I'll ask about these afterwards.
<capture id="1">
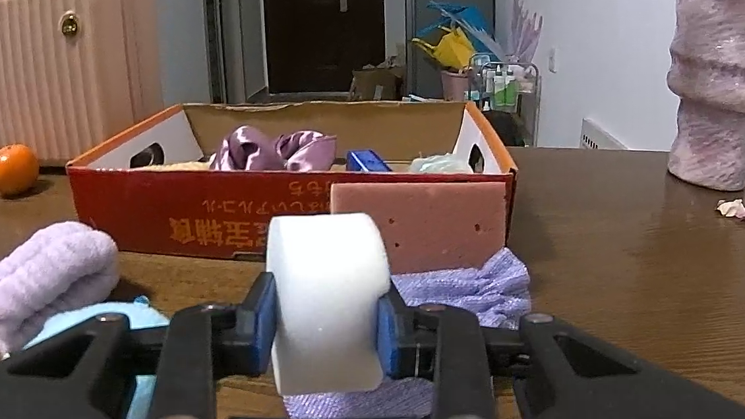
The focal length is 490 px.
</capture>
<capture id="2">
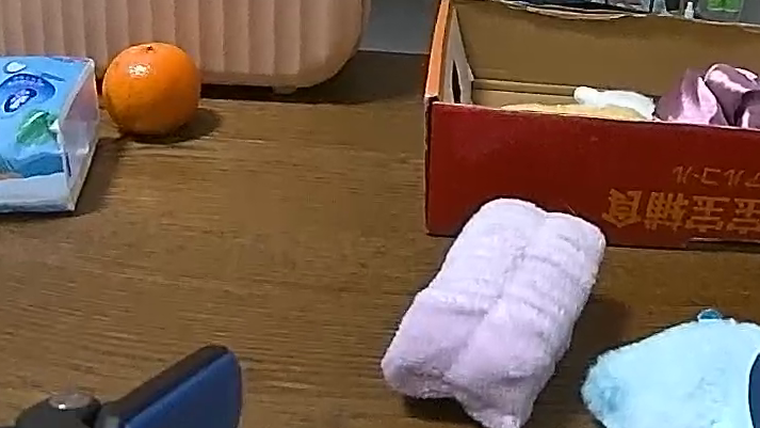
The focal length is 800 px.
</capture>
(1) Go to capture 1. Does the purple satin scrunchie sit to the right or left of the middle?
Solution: left
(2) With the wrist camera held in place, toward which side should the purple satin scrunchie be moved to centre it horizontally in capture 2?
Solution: left
